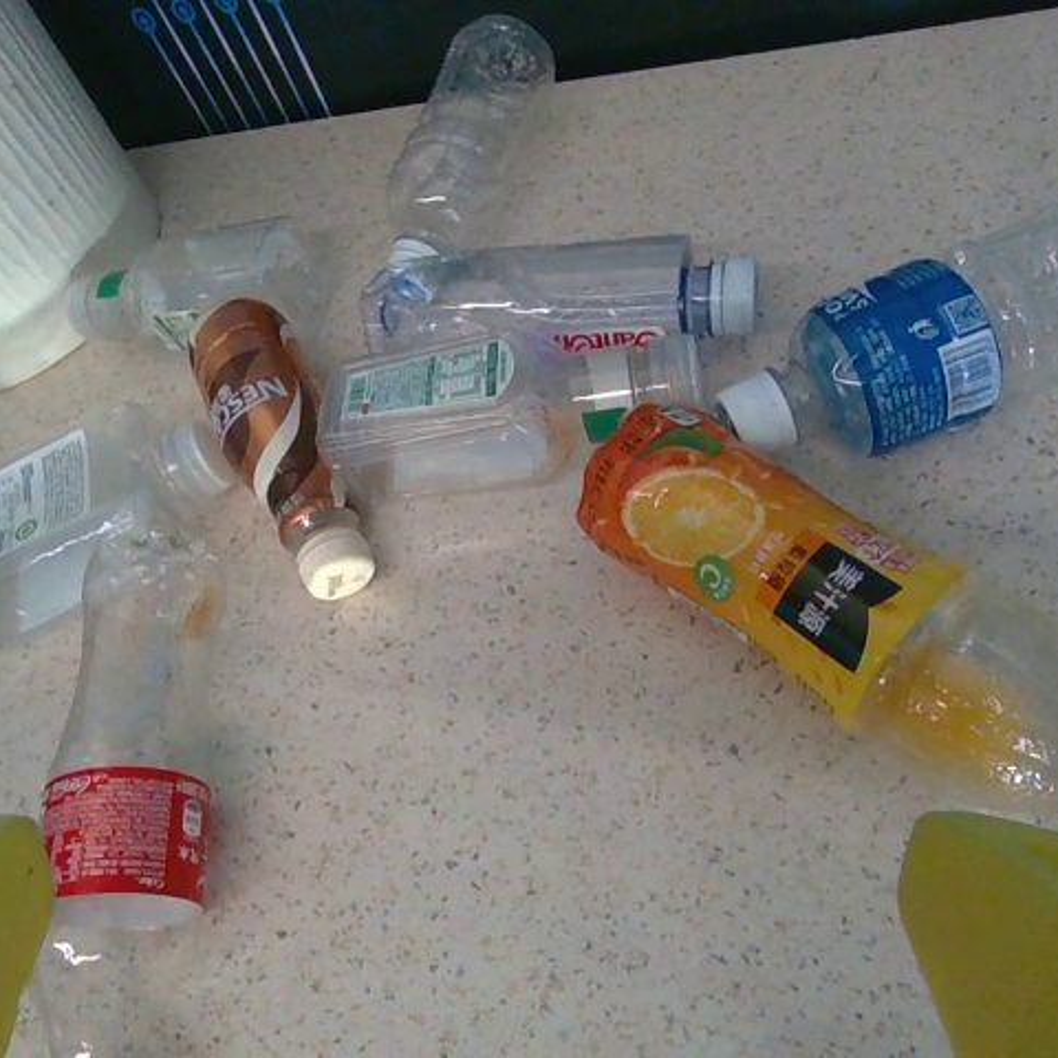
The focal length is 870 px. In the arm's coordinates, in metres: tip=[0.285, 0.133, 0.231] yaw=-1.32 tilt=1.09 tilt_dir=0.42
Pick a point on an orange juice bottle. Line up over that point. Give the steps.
Orange juice bottle: pixel (929, 662)
Where the gripper would land: (697, 1027)
Offset right in the picture ≈ 0.083 m
Offset up in the picture ≈ 0.083 m
Picture right, in the arm's axes = (cos(yaw), sin(yaw)) = (cos(-1.32), sin(-1.32)) = (0.248, -0.969)
Picture up, in the arm's axes = (-sin(yaw), cos(yaw)) = (0.969, 0.248)
Move = offset right × picture right + offset up × picture up = 0.083 × (0.248, -0.969) + 0.083 × (0.969, 0.248) = (0.101, -0.060) m
Goal = tip + move = (0.285, 0.133) + (0.101, -0.060) = (0.386, 0.073) m
Length of the move = √(0.101² + (-0.060)²) = 0.117 m
Lined up already (within 0.02 m)? 0.117 ≥ 0.02, so no
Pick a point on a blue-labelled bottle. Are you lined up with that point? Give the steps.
Blue-labelled bottle: pixel (909, 353)
Where the gripper would land: (697, 1027)
Offset right in the picture ≈ 0.110 m
Offset up in the picture ≈ 0.194 m
Picture right, in the arm's axes = (cos(yaw), sin(yaw)) = (cos(-1.32), sin(-1.32)) = (0.248, -0.969)
Picture up, in the arm's axes = (-sin(yaw), cos(yaw)) = (0.969, 0.248)
Move = offset right × picture right + offset up × picture up = 0.110 × (0.248, -0.969) + 0.194 × (0.969, 0.248) = (0.215, -0.058) m
Goal = tip + move = (0.285, 0.133) + (0.215, -0.058) = (0.500, 0.075) m
Length of the move = √(0.215² + (-0.058)²) = 0.223 m
Lined up (within 0.02 m)? 0.223 ≥ 0.02, so no
